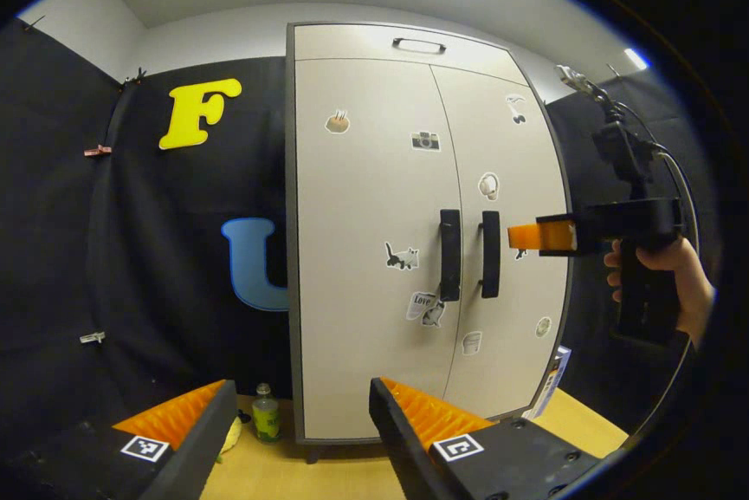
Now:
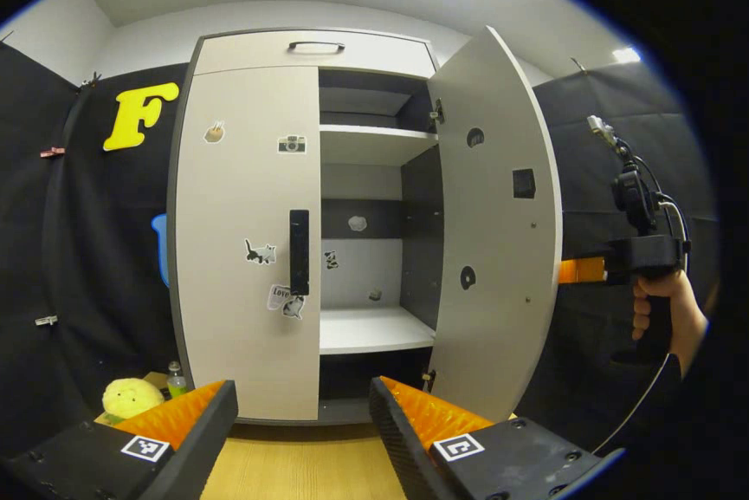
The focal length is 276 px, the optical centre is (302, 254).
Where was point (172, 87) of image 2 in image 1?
[234, 82]
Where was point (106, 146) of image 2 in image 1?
[163, 144]
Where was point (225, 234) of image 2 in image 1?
[359, 235]
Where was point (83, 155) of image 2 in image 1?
[134, 155]
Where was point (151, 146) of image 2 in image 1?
[219, 144]
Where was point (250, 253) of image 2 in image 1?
[391, 258]
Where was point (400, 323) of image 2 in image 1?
hidden
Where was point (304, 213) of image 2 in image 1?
[455, 213]
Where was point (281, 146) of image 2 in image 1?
[415, 141]
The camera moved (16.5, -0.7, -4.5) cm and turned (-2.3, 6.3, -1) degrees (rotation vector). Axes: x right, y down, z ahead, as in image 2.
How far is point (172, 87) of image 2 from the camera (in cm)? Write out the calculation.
In image 1: (234, 82)
Lens distortion: too large to triangulate
Estimated depth ≈ 74.2 cm
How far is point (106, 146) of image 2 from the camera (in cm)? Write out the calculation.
In image 1: (163, 144)
Lens distortion: too large to triangulate
Estimated depth ≈ 72.6 cm
